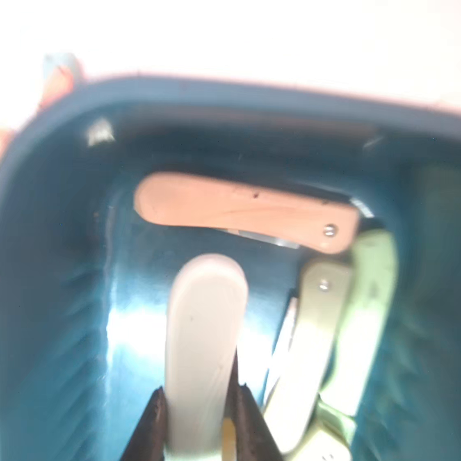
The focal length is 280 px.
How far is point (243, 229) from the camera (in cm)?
12.9
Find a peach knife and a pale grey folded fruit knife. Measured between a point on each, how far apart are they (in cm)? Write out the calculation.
Peach knife: pixel (245, 213), depth ≈ 12.7 cm
Pale grey folded fruit knife: pixel (204, 324), depth ≈ 8.0 cm
Difference in the image plane ≈ 3.9 cm
Depth difference = 12.7 − 8.0 = 4.7 cm
Distance = √(difference in the image plane² + depth difference²) = √(3.9² + 4.7²) = 6.1 cm
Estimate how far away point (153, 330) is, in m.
0.147
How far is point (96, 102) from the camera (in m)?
0.079
